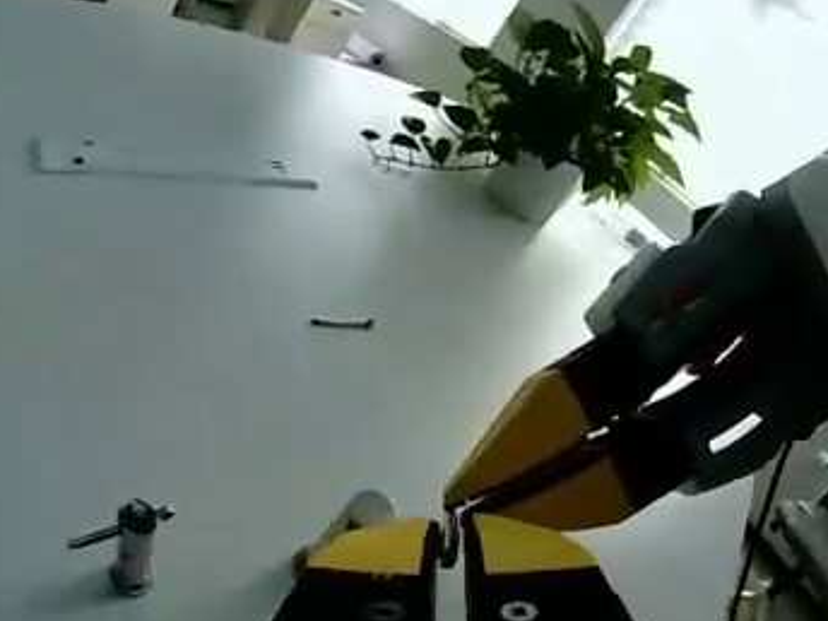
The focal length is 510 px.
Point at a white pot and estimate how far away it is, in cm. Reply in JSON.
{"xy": [533, 191], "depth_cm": 80.6}
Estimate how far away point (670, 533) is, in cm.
38.0
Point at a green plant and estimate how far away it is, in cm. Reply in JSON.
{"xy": [586, 107], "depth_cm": 72.5}
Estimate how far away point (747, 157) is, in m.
2.032
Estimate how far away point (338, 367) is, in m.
0.333
